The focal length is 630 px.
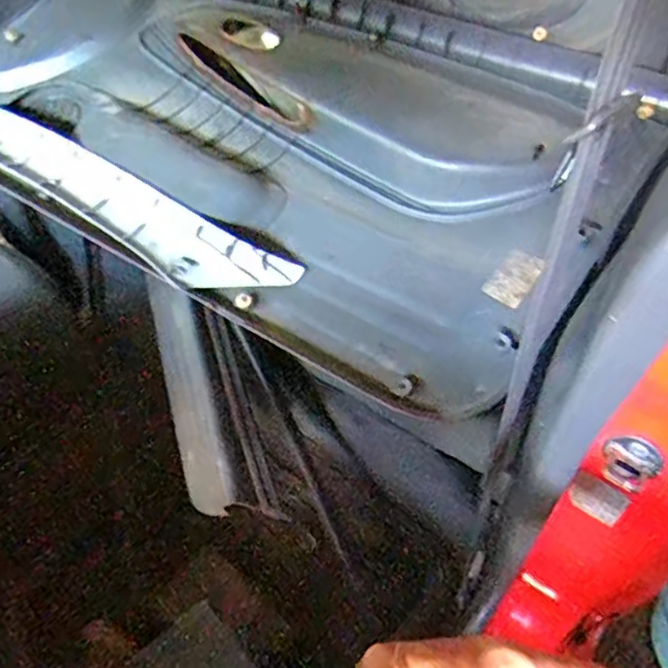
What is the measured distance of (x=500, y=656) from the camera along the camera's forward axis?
38.6cm

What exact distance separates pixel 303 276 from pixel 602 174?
1.353ft

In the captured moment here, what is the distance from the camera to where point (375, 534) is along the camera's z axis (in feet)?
2.768

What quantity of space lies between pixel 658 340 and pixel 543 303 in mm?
340

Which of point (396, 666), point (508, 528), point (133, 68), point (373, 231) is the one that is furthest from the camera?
point (133, 68)

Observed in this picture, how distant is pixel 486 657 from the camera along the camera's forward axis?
0.384 m

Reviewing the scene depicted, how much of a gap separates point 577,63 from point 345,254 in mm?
413

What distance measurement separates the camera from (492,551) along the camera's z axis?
79.7 cm

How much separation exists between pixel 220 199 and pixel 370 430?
39.4 cm

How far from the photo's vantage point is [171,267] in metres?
0.847

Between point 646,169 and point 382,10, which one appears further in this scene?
point 382,10

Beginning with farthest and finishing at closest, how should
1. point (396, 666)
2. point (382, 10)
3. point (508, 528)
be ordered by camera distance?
1. point (382, 10)
2. point (508, 528)
3. point (396, 666)

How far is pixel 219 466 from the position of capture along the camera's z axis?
2.595 ft

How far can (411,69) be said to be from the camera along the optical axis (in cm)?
99.8

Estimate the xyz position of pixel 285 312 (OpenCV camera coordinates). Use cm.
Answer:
(-6.4, -2.8, 81.7)

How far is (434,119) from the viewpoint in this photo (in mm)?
1010

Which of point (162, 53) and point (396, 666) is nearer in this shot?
point (396, 666)

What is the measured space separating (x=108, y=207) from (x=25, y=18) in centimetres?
56.1

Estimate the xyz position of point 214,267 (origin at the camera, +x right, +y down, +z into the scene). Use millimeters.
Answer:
(-161, -90, 842)

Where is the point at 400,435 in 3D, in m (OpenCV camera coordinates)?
(0.089, 0.135, 0.844)

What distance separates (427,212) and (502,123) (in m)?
0.183

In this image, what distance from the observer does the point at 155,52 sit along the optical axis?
1.114 m

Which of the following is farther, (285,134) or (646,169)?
(285,134)
